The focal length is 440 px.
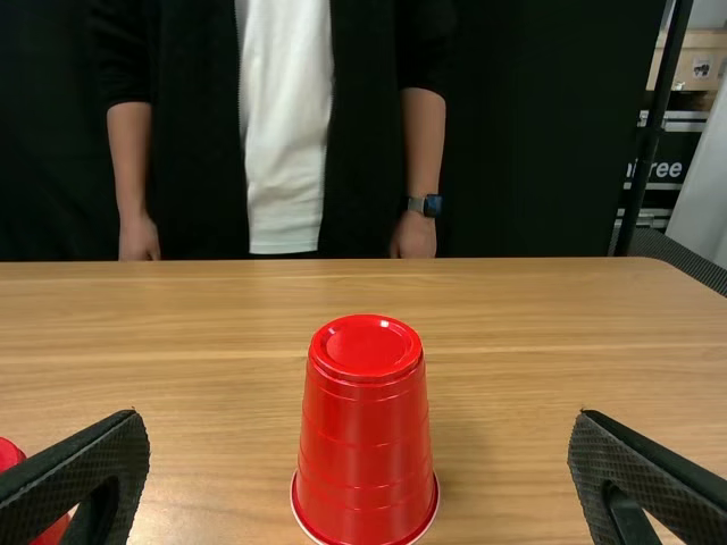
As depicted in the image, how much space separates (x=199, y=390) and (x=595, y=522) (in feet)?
1.16

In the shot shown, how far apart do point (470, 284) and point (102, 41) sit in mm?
658

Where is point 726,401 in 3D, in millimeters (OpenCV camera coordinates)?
(309, 106, 365)

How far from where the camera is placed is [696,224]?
197.6 centimetres

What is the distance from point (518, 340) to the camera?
0.45 metres

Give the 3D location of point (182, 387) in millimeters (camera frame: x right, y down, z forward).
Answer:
(-152, 99, 383)

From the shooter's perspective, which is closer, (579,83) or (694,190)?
(579,83)

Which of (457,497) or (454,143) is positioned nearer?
(457,497)

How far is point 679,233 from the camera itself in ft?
6.73

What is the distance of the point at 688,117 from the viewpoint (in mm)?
2060

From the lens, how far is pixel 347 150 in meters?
0.66

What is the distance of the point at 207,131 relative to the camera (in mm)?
650

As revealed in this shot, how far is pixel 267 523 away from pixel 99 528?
21.5cm

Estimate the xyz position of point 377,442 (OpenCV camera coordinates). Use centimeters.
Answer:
(1.1, 8.8, 23.1)

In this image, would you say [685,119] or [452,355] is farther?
[685,119]

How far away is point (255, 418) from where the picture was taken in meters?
0.35

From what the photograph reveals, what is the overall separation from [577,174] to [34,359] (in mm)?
770

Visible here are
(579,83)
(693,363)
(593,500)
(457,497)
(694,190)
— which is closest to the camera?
(593,500)

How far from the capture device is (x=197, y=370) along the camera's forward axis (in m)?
0.41

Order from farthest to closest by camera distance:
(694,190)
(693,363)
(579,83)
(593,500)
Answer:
(694,190) → (579,83) → (693,363) → (593,500)

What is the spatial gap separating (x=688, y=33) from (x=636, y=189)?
206.6 cm

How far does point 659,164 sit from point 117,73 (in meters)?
2.37

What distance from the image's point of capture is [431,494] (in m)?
0.27
